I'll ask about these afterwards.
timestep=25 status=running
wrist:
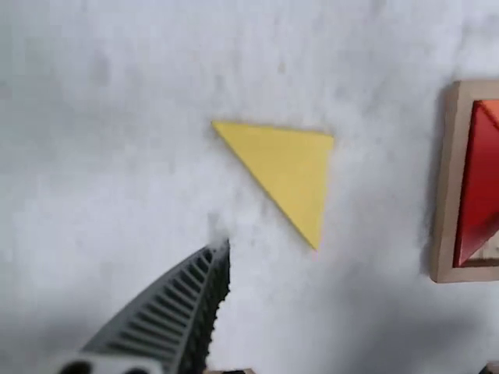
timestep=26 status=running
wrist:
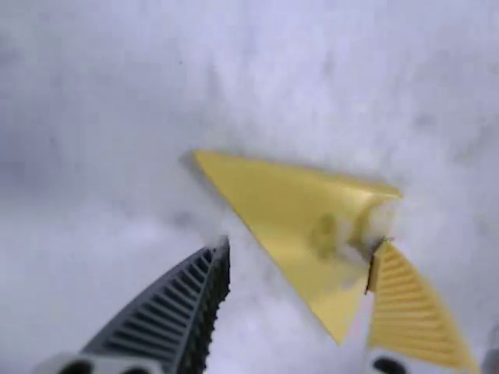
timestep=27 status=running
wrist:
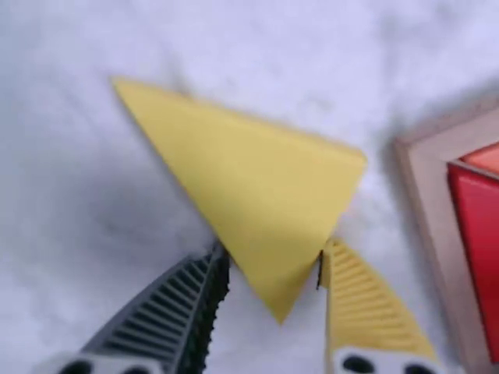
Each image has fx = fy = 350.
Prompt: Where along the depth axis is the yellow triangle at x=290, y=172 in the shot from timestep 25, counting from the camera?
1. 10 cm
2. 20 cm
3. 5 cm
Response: 2. 20 cm

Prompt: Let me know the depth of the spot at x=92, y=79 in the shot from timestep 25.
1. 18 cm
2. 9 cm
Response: 1. 18 cm

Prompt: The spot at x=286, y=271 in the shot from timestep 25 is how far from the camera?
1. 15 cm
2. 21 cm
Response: 2. 21 cm

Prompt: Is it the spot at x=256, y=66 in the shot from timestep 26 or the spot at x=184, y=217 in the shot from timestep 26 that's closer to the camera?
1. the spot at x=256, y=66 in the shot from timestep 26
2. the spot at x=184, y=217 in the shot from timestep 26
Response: 1. the spot at x=256, y=66 in the shot from timestep 26

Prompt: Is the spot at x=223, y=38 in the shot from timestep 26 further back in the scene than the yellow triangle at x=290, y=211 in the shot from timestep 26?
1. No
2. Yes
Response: 1. No

